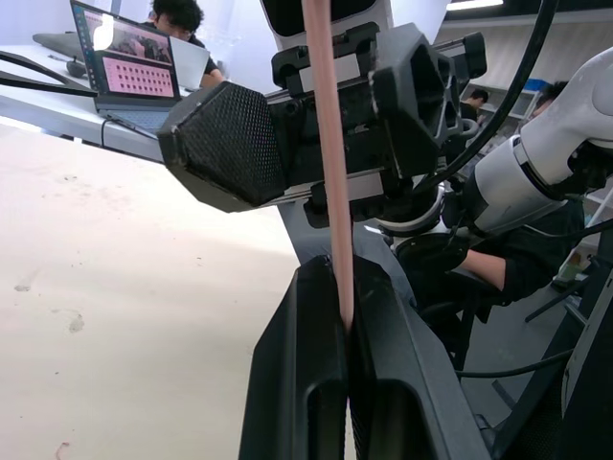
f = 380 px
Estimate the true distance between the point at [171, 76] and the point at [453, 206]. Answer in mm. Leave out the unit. 925
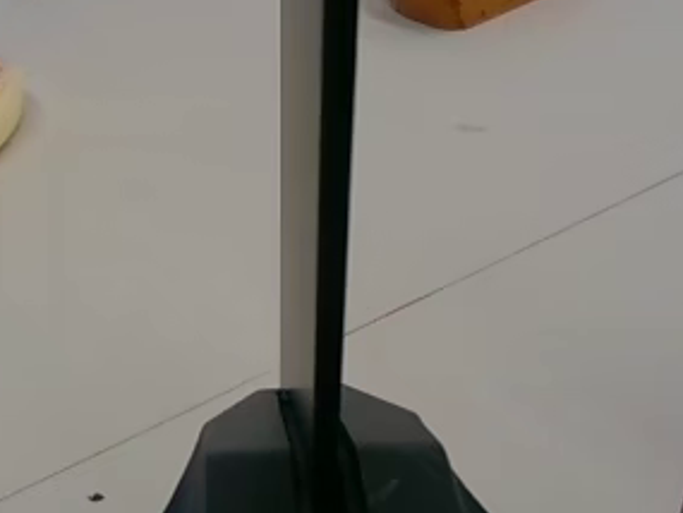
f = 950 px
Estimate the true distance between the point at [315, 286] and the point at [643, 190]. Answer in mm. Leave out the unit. 286
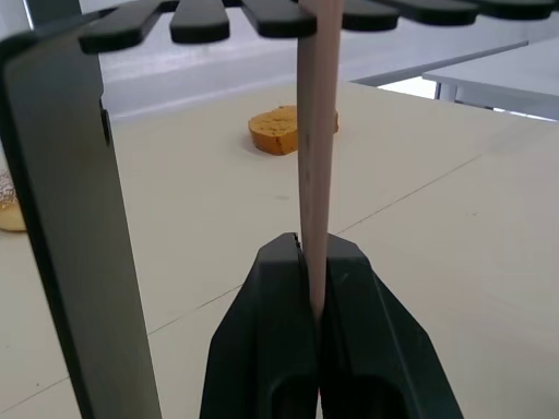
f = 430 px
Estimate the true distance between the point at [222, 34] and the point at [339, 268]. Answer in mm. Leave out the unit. 42
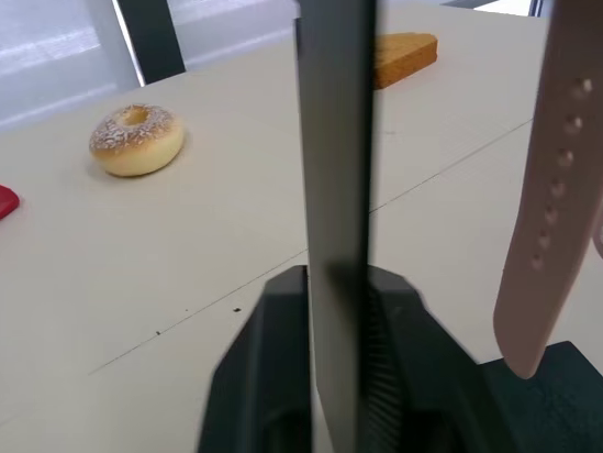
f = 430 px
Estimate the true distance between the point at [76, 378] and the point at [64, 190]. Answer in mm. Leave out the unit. 213
